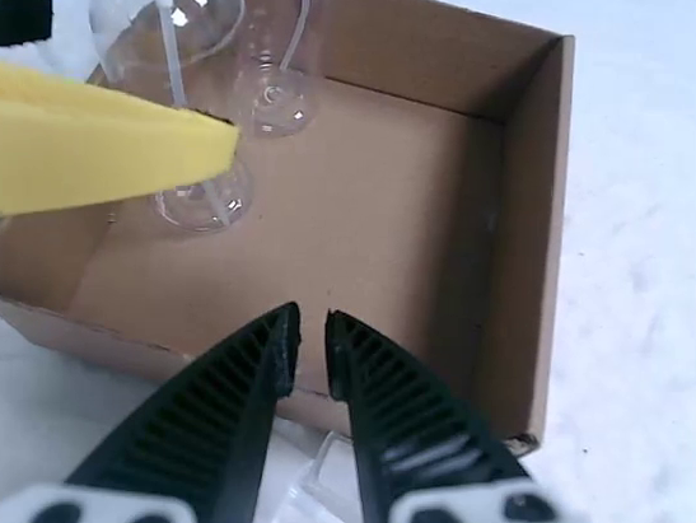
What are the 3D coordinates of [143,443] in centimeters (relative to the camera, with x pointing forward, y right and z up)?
(9.1, -3.3, -2.9)

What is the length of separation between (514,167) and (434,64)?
0.062m

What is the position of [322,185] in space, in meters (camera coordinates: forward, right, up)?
(0.254, -0.011, 0.034)

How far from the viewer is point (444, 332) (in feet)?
0.740

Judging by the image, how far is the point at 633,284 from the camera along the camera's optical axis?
0.797 ft

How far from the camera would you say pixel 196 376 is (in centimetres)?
10.9

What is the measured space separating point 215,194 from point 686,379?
0.201 m

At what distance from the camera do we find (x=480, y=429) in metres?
0.095

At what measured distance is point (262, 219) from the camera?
0.240 m

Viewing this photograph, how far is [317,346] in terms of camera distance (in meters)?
0.216

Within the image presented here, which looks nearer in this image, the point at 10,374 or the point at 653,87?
the point at 10,374

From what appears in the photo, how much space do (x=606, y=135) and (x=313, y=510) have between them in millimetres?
218

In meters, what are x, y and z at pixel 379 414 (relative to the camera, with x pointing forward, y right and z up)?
(0.100, 0.006, -0.027)

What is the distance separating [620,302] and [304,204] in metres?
0.137

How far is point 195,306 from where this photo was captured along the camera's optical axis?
21.7 cm

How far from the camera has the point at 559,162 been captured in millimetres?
196

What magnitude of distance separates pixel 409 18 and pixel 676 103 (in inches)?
6.01

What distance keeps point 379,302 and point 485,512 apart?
6.07 inches

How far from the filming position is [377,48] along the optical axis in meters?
0.264

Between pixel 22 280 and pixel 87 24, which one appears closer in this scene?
pixel 22 280
